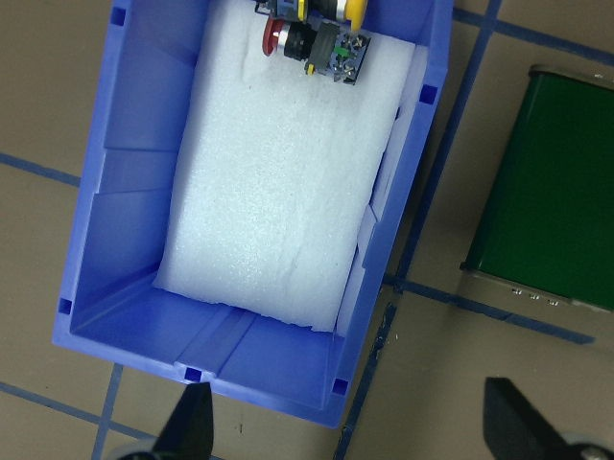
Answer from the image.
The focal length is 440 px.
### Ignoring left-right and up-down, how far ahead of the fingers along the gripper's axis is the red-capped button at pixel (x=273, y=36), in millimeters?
194

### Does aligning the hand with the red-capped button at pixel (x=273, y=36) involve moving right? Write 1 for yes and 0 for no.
0

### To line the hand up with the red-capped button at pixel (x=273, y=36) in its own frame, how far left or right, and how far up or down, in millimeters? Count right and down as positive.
(-41, -183)

